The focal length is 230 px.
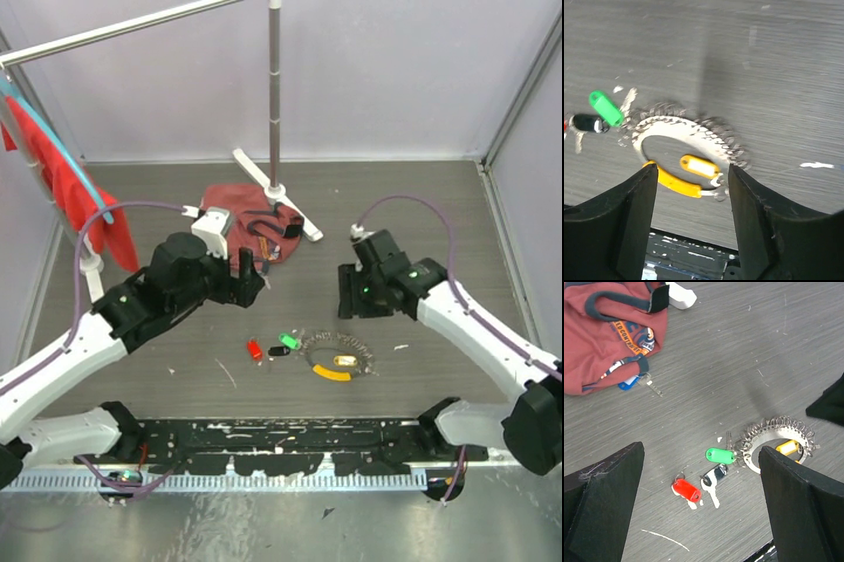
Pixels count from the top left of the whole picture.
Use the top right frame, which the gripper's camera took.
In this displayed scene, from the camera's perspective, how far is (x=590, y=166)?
30.3 cm

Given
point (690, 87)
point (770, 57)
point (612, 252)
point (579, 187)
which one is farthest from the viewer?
point (579, 187)

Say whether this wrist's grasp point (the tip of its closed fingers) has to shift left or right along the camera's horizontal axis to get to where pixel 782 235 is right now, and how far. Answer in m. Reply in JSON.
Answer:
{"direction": "right", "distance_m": 0.027}

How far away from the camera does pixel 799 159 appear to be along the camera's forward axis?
0.826 feet

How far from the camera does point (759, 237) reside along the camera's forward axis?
7.6 cm

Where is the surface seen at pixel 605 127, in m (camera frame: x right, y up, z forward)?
(-0.120, 0.015, 0.274)

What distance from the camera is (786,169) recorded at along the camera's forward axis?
0.26 m

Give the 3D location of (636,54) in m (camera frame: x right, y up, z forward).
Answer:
(-0.071, 0.090, 0.238)

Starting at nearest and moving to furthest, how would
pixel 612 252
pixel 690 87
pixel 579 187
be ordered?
pixel 612 252, pixel 690 87, pixel 579 187

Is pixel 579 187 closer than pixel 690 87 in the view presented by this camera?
No

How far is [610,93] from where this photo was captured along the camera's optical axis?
259 mm

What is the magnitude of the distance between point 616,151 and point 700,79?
0.14 metres

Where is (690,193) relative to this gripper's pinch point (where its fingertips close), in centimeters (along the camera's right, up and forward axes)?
(-1.0, -4.7, 13.7)

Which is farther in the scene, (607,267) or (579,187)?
(579,187)

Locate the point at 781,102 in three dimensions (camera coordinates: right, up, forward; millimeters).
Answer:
(77, 38, 233)

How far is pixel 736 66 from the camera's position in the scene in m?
0.23

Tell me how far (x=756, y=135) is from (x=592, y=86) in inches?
7.63

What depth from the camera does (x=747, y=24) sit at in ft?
0.70

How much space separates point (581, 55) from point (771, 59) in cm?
20.2

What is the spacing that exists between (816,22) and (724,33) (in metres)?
0.08

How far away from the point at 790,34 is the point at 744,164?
0.14m

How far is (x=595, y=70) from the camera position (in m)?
0.25

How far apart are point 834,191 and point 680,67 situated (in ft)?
0.71

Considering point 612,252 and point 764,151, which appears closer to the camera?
point 612,252

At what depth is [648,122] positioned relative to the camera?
26.4 centimetres

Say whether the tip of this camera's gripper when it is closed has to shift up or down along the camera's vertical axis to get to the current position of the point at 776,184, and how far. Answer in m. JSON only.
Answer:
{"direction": "down", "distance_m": 0.032}

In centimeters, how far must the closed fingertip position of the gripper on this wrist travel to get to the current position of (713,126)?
11.2
